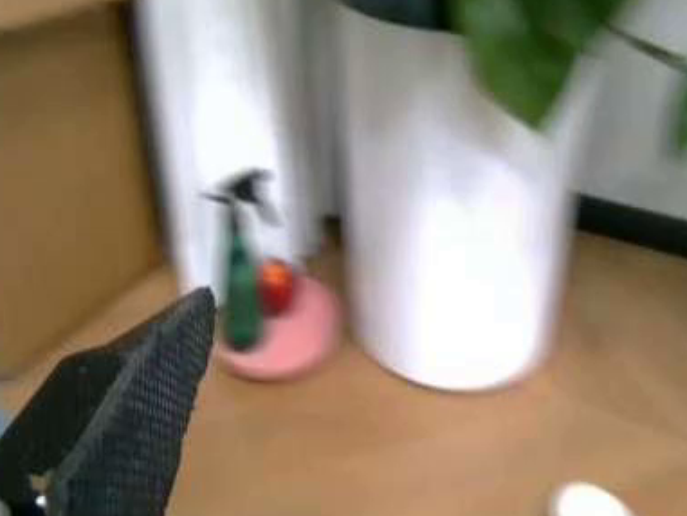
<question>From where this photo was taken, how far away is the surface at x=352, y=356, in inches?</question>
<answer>37.4 in</answer>
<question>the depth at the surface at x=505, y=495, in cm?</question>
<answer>73.3 cm</answer>
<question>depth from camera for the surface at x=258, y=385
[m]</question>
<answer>0.913 m</answer>
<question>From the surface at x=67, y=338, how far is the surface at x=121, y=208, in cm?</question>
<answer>19.0 cm</answer>
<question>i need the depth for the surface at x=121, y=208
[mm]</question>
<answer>1071 mm</answer>
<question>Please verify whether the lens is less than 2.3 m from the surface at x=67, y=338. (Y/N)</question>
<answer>Y</answer>
